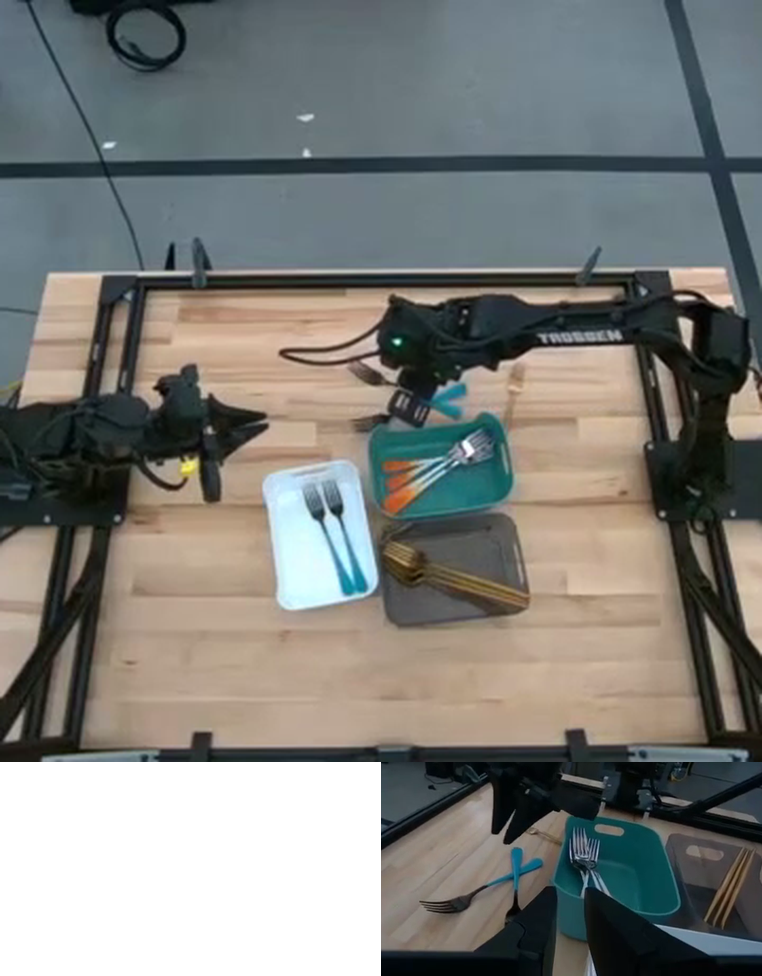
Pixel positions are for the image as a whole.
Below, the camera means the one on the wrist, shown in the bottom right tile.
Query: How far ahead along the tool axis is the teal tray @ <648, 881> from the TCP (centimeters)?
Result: 27.1 centimeters
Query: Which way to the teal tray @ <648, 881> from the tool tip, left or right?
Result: right
